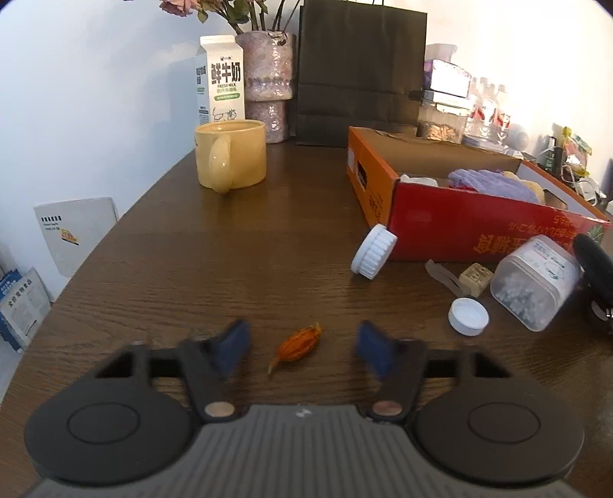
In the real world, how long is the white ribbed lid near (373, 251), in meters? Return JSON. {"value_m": 0.037}
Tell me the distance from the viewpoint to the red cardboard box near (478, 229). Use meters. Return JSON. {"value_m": 0.211}
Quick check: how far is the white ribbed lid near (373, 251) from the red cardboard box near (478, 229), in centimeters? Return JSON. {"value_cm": 10.4}
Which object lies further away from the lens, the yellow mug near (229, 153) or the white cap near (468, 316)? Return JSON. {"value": "yellow mug"}
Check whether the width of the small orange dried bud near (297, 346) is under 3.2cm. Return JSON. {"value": true}
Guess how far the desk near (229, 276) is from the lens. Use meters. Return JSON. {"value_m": 0.216}
